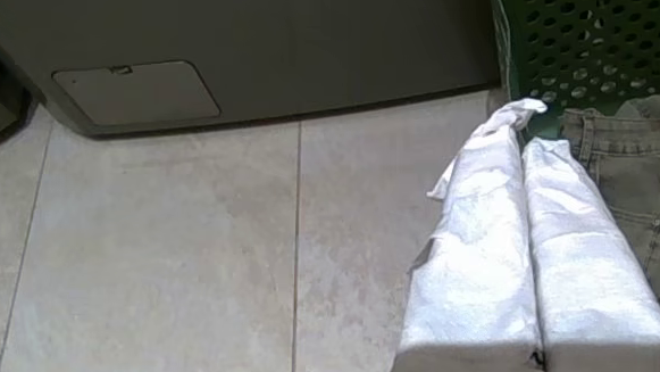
[INFO] the spot at column 260, row 22 observed depth: 81.4 centimeters
[INFO] the spot at column 163, row 259 to the spot at column 117, row 225 dist: 8.1 centimeters
[INFO] Euclidean the spot at column 100, row 255–the spot at column 211, row 171: 16.5 centimeters
[INFO] the spot at column 163, row 259 depth from viewpoint: 92.4 centimeters
[INFO] the spot at column 117, row 225 range from camera: 95.9 centimeters
[INFO] camera-to-spot at column 211, row 171 distance: 97.0 centimeters
[INFO] the spot at column 102, row 36 depth estimate: 83.5 centimeters
[INFO] the spot at column 100, row 255 camera depth: 94.4 centimeters
